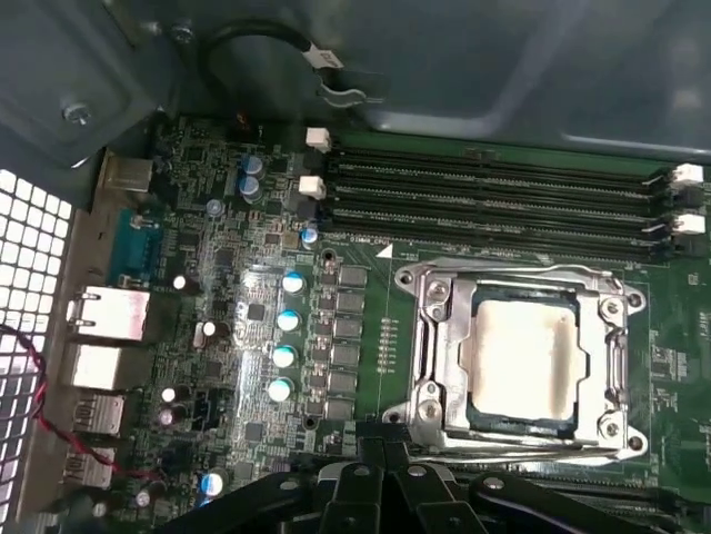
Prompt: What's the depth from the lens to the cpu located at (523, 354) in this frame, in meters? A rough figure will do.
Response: 0.17 m

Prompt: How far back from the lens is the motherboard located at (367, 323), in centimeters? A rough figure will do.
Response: 18 cm

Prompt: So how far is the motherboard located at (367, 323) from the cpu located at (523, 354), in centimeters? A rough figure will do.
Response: 6 cm

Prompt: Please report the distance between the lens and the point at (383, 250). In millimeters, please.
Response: 185 mm

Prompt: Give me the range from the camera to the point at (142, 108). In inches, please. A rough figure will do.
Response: 5 in

